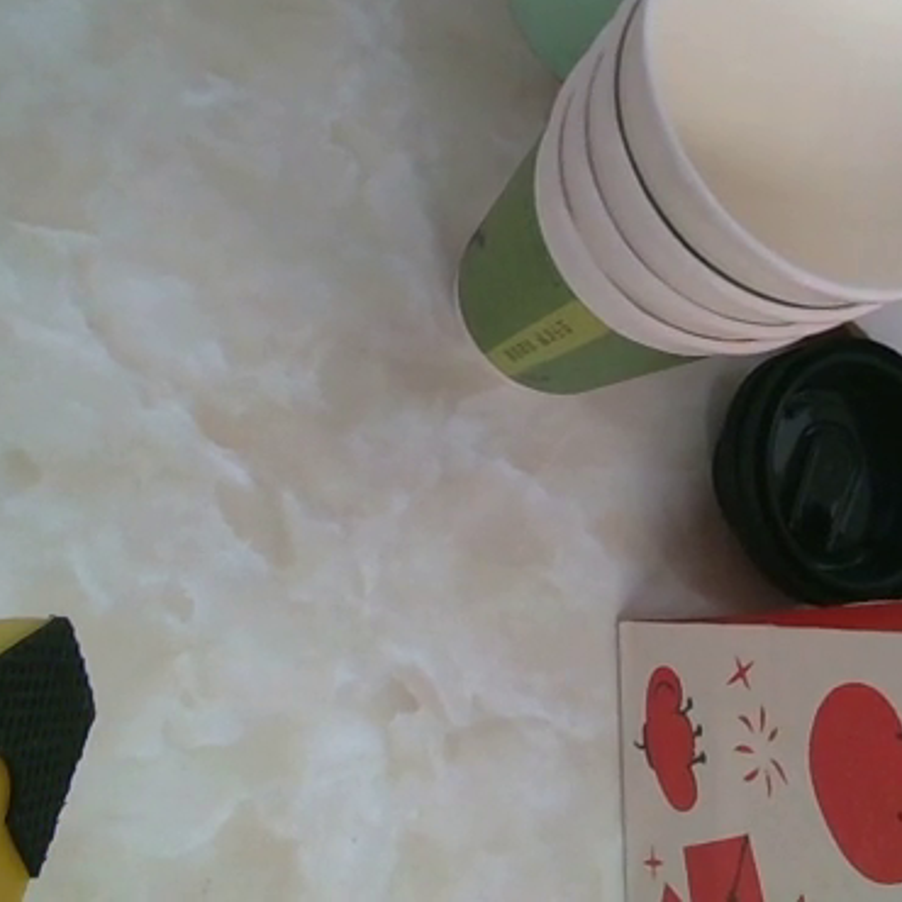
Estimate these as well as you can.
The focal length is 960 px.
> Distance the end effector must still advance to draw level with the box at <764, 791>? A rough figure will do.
About 4 in along the axis.
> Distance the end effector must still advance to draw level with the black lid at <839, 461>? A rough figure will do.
About 8 in along the axis.
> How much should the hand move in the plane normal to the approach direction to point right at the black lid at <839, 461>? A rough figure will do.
Move the gripper 4 in to the right and 5 in down.
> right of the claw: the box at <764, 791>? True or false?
true
